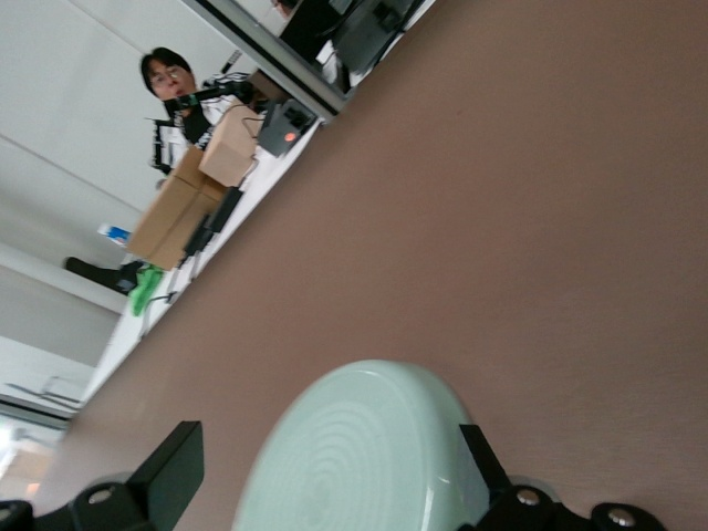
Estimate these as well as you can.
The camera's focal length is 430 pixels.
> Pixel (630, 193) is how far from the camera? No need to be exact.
20 cm.
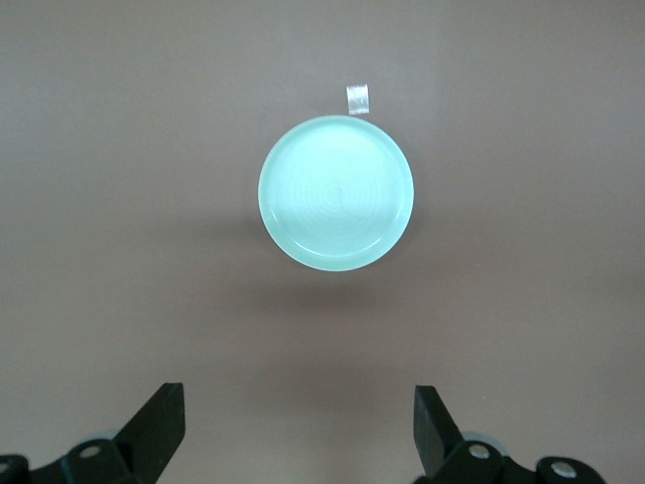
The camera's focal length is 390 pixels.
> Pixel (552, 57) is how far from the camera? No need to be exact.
44 cm.
